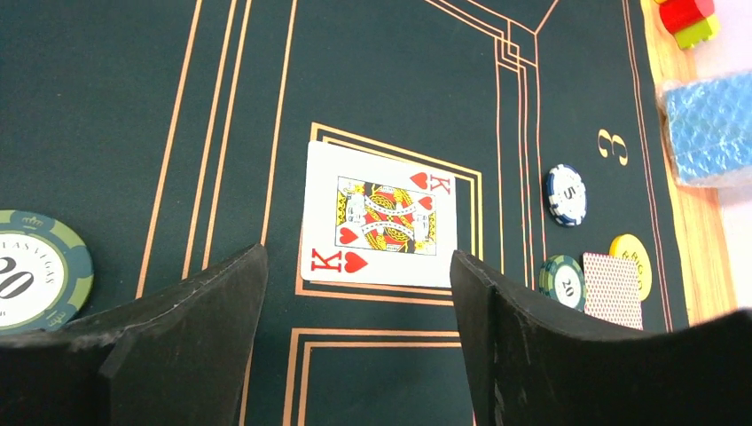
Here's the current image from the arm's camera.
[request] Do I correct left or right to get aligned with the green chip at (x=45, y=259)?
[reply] left
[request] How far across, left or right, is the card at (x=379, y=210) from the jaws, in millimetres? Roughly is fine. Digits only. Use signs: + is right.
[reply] 10
